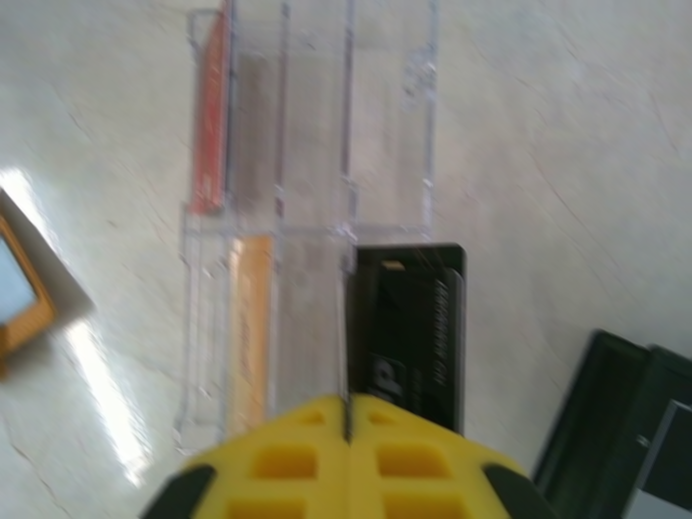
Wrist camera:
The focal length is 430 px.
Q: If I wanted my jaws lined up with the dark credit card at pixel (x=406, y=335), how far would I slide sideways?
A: Right 16 millimeters.
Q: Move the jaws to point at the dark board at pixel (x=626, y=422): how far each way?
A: Right 119 millimeters; down 67 millimeters.
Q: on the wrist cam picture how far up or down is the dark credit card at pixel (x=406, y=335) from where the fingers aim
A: Up 3 millimeters.
